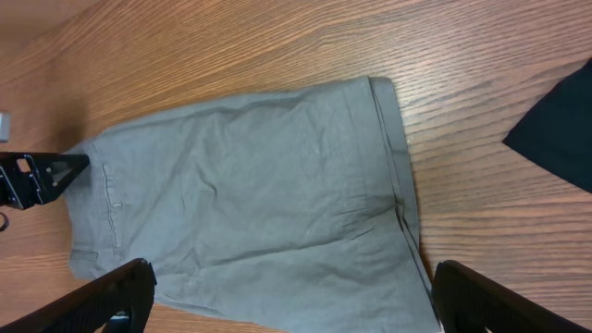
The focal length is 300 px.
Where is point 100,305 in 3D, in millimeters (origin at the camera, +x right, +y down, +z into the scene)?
(-45, 33, 70)

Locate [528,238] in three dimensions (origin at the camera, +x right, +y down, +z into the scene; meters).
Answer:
(0.226, 0.070, 0.285)

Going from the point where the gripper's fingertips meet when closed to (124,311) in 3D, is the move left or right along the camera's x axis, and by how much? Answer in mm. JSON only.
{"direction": "left", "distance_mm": 45}

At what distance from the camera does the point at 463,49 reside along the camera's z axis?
28.9 cm

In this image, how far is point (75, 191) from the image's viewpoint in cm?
47.5

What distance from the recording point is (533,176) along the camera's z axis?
27.9 cm

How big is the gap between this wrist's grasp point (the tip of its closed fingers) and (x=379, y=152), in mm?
250

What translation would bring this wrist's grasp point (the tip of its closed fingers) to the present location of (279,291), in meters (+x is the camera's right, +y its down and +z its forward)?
(-0.016, 0.117, 0.265)

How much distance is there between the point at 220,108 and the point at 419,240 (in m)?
0.281

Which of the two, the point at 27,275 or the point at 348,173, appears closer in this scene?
the point at 348,173

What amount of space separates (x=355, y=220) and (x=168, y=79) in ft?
1.034

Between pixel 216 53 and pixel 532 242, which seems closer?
pixel 532 242

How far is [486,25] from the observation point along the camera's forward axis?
0.281 meters

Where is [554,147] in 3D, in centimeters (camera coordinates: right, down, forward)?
(23.5, -1.6, 26.7)

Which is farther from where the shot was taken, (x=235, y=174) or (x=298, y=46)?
(x=235, y=174)

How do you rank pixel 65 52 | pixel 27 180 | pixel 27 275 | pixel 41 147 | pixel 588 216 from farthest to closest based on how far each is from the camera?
1. pixel 27 275
2. pixel 41 147
3. pixel 65 52
4. pixel 27 180
5. pixel 588 216

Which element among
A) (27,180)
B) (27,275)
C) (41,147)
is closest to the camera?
(27,180)

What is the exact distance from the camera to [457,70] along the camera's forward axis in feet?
0.961

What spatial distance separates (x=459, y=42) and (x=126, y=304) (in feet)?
1.095

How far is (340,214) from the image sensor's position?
0.336m

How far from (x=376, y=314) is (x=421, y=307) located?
0.046 metres

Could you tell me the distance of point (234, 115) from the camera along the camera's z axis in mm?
372

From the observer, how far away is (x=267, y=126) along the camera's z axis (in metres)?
0.365

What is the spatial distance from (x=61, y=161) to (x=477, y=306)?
0.504m

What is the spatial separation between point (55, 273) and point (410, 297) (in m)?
0.614

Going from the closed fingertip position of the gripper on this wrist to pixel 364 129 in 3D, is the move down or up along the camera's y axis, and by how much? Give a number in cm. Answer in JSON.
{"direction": "up", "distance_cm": 7.4}

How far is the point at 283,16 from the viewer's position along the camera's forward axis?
0.351 metres
